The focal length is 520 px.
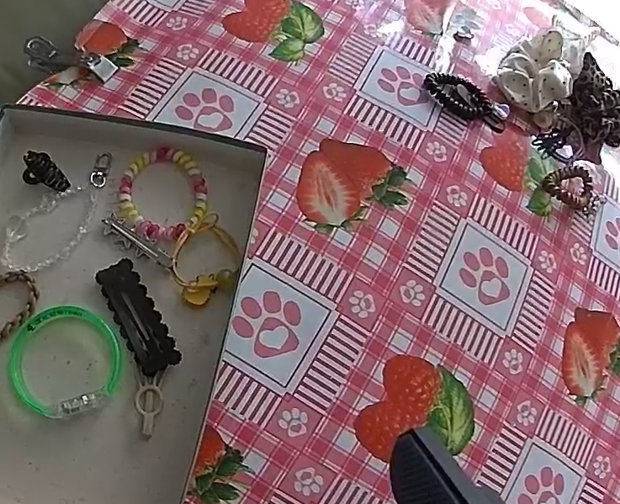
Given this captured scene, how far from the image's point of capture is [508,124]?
1.500 ft

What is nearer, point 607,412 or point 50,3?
point 607,412

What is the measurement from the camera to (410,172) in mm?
414

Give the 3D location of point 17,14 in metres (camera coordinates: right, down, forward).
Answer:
(-0.336, -0.302, 0.512)

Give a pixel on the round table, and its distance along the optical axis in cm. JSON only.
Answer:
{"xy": [479, 302], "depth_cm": 38.7}

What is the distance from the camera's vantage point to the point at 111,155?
1.207 feet

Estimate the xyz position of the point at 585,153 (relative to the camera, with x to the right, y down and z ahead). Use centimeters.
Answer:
(28.7, -10.0, 46.8)

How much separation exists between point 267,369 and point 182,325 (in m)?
0.07

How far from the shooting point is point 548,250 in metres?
0.42

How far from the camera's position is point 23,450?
28.5 centimetres

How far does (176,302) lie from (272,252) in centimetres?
7.7

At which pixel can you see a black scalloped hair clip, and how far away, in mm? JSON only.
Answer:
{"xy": [136, 315], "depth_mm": 326}

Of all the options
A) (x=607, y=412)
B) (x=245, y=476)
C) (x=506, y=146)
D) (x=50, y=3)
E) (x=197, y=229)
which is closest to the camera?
(x=245, y=476)

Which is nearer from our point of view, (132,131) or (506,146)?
(132,131)

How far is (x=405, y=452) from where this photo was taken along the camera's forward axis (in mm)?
109

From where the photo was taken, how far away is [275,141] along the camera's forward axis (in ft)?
1.32

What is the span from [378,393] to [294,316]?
0.08 meters

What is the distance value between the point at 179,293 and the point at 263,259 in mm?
64

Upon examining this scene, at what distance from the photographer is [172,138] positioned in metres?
0.36

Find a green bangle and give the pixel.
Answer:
[64, 360]
